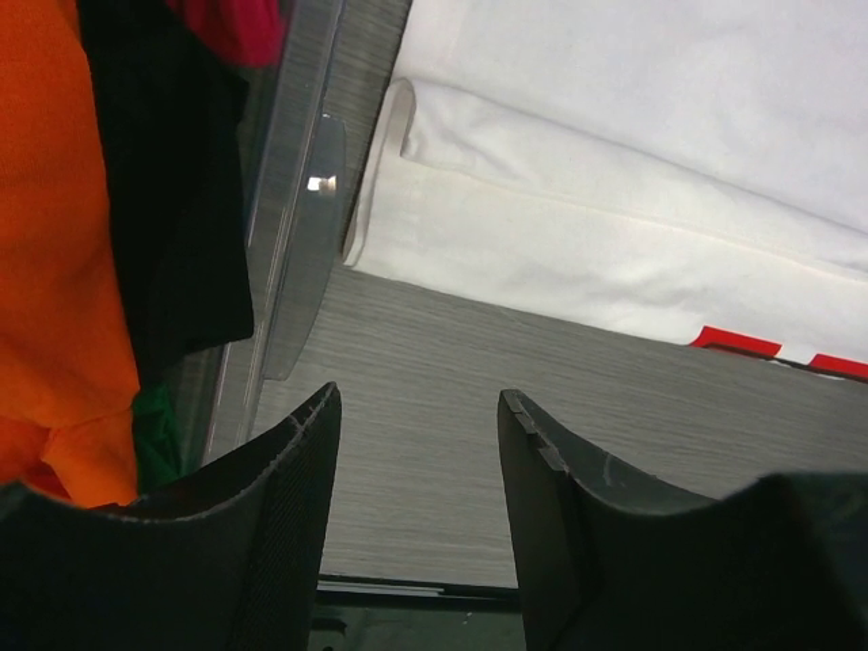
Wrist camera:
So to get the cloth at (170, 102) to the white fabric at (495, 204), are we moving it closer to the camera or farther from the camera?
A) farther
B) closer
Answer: A
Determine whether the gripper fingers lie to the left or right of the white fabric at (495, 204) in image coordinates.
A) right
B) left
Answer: B
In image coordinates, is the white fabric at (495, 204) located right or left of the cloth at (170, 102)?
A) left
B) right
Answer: B
